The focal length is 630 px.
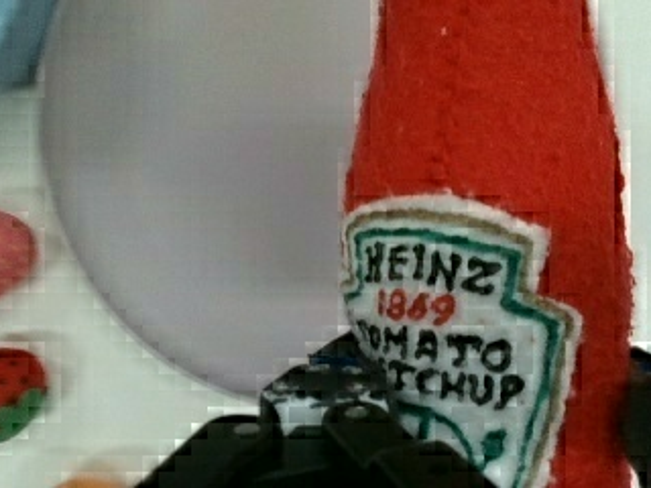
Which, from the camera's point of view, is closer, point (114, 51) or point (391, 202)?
point (391, 202)

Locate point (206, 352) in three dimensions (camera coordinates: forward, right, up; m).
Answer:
(0.304, -0.057, -0.052)

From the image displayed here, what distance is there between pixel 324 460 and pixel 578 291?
0.183ft

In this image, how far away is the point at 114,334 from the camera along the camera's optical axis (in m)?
0.33

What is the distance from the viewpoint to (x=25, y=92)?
318 mm

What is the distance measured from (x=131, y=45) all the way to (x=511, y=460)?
25.1cm

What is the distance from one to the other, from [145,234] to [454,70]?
0.23 metres

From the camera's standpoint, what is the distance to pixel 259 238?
30.2cm

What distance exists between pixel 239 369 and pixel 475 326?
0.671 ft

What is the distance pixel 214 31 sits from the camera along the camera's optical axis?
294mm

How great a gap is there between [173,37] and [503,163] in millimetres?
228

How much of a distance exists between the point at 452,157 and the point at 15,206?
279 millimetres

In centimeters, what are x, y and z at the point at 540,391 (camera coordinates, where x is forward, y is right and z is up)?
(12.1, 4.2, -2.9)

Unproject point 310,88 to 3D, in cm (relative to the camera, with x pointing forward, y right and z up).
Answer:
(29.3, -0.7, 7.2)

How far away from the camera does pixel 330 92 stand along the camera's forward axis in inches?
11.49

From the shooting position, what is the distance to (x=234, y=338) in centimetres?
30.4

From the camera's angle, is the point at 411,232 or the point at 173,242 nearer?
the point at 411,232

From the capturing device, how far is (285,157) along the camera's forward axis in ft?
0.98

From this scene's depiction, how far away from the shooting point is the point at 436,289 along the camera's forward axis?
0.12 meters

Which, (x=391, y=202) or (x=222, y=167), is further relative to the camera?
(x=222, y=167)

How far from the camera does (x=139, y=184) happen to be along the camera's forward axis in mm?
306
